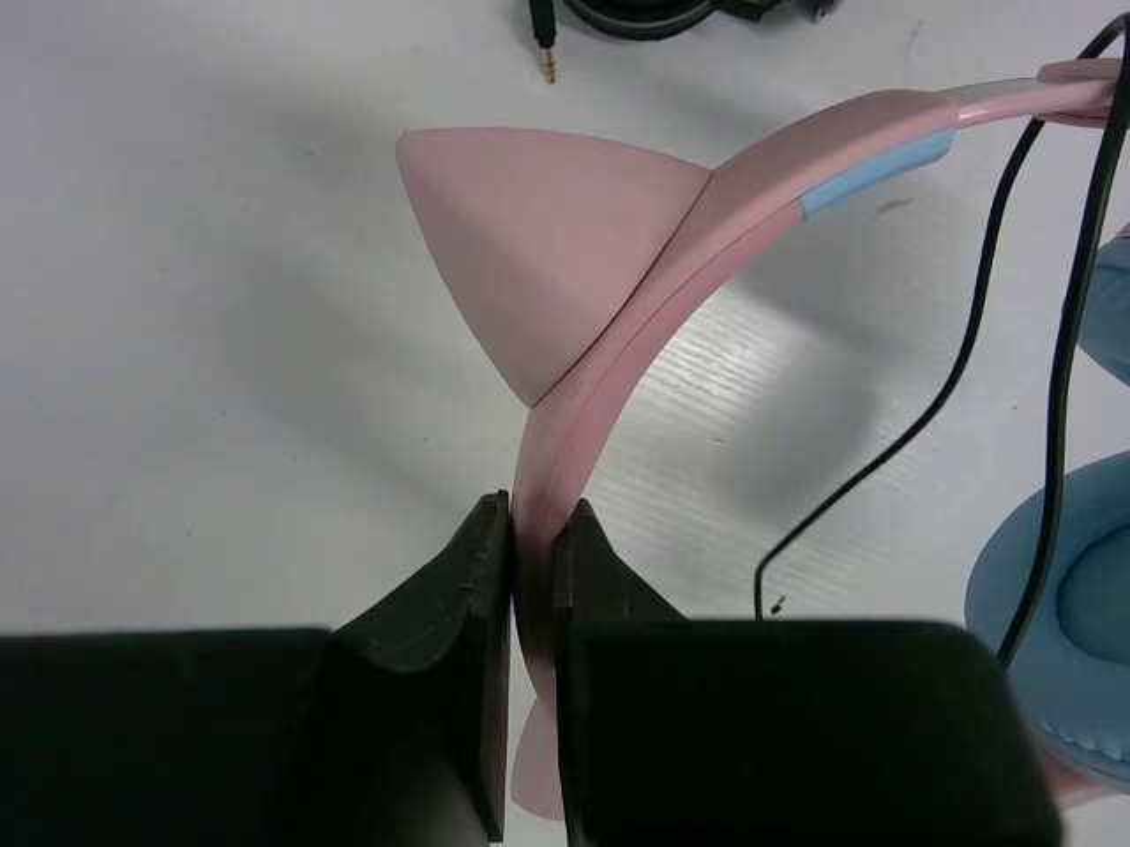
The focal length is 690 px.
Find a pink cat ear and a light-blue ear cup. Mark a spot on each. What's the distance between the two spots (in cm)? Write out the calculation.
Pink cat ear: at (548, 224), depth ≈ 10.6 cm
Light-blue ear cup: at (1069, 671), depth ≈ 15.4 cm
Difference in the image plane ≈ 14.4 cm
Depth difference = 15.4 - 10.6 = 4.8 cm
Straight-line distance = sqrt(difference in the image plane^2 + depth difference^2) = sqrt(14.4^2 + 4.8^2) = 15.2 cm
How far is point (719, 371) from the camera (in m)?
0.260
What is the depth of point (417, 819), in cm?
6.5
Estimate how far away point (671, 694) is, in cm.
3.3
